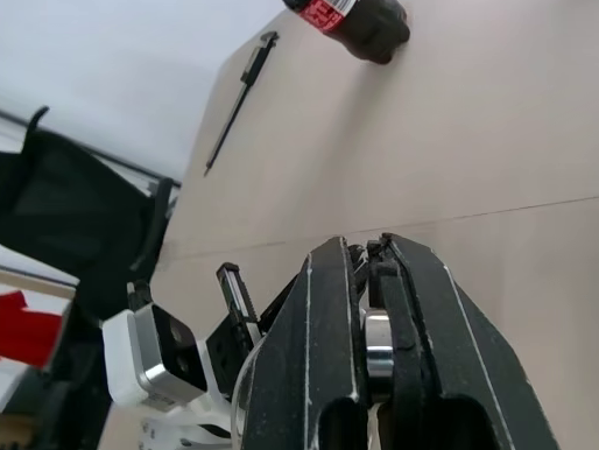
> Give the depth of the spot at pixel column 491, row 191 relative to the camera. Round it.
Approximately 11 inches
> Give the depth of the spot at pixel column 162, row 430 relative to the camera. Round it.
Approximately 11 inches
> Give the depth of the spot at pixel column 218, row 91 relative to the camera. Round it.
Approximately 32 inches
